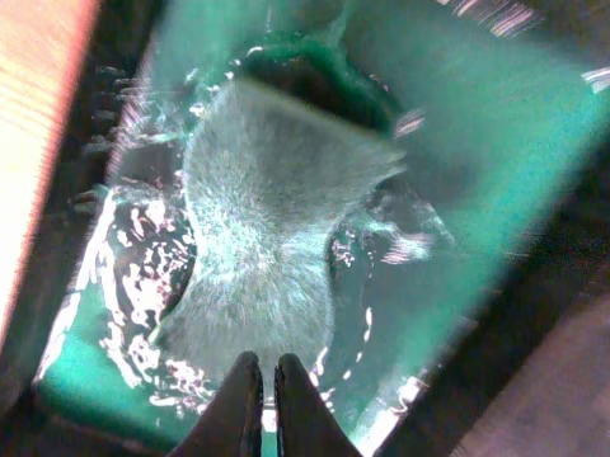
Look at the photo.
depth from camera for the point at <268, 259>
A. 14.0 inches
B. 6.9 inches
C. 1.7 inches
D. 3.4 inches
B. 6.9 inches
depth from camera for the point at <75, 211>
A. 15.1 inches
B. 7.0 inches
B. 7.0 inches
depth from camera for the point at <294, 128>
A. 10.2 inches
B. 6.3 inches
B. 6.3 inches
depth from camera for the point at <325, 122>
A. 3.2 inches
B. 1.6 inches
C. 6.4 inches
C. 6.4 inches
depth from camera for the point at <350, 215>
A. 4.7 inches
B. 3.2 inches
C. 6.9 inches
C. 6.9 inches
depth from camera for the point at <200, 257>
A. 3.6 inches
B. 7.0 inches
B. 7.0 inches
